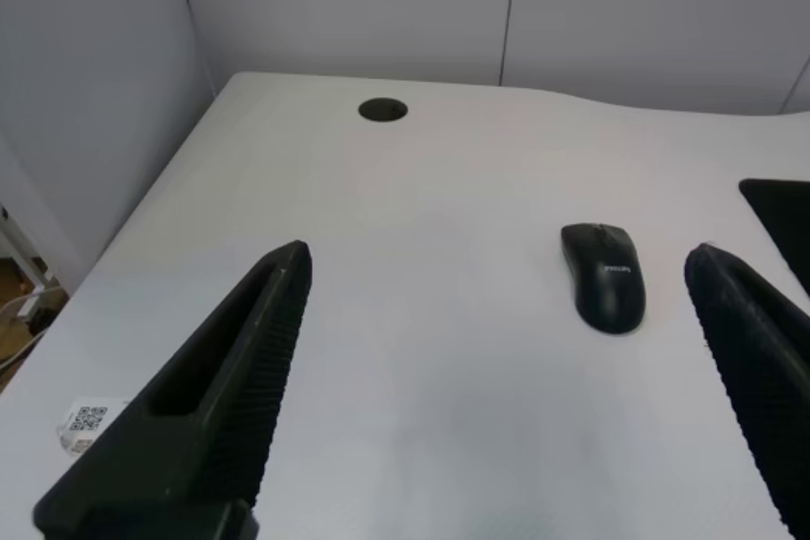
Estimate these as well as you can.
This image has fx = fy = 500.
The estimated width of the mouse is 53 mm.
